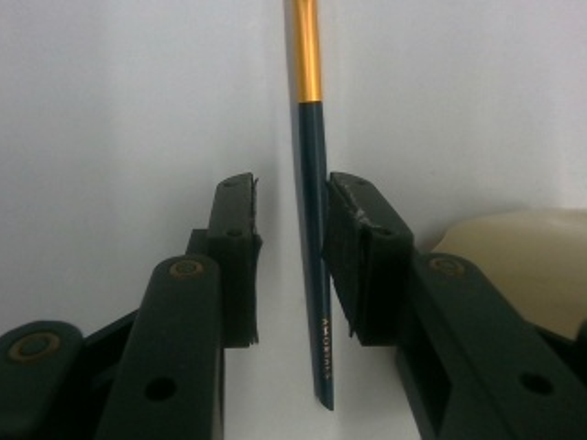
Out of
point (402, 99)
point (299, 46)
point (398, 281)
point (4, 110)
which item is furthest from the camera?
point (402, 99)

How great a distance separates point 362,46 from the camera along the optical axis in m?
0.13

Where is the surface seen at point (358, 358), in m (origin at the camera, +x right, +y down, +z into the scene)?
(0.025, 0.053, 0.154)

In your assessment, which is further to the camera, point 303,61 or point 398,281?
point 303,61

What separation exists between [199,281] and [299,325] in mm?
80

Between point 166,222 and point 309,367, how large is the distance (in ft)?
0.24

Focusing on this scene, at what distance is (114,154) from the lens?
11.1 centimetres

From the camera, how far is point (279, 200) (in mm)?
132

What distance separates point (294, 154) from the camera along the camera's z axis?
131 millimetres

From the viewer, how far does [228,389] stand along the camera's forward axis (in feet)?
0.45

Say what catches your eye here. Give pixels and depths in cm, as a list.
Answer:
- white desk (61,110): 10.5 cm
- pencil (310,220): 13.4 cm

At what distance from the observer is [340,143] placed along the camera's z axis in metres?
0.14

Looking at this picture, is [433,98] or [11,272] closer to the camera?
[11,272]

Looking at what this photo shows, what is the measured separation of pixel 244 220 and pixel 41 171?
66 millimetres

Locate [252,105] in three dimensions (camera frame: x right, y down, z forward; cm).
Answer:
(-1.3, -3.6, 12.3)

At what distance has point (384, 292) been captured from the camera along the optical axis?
76 millimetres

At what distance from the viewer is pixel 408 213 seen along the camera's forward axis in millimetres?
151

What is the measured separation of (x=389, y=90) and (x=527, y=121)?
65mm
